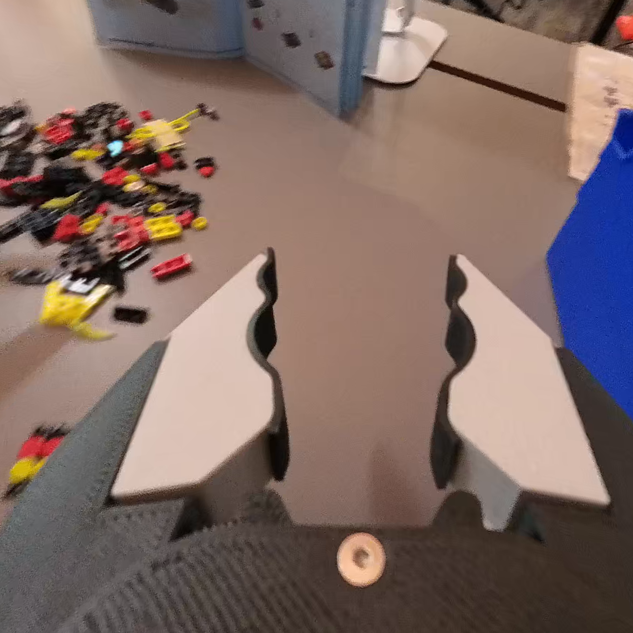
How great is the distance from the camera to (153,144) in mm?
307

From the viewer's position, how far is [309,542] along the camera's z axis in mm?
54

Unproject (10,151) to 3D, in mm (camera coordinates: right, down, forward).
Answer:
(-206, -116, 291)

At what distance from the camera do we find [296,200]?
11.00 inches

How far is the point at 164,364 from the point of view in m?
0.09

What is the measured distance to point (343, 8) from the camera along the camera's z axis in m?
0.26

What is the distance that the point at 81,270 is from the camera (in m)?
0.23

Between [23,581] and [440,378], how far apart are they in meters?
0.19

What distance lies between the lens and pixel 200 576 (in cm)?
5.3

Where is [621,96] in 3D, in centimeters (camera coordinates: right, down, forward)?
(33.8, -24.4, 37.5)

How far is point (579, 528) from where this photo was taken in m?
0.06

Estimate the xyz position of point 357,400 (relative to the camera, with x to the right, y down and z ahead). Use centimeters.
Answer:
(2.4, 4.2, 20.5)

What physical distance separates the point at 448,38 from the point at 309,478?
49.7 cm

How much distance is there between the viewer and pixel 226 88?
0.35m
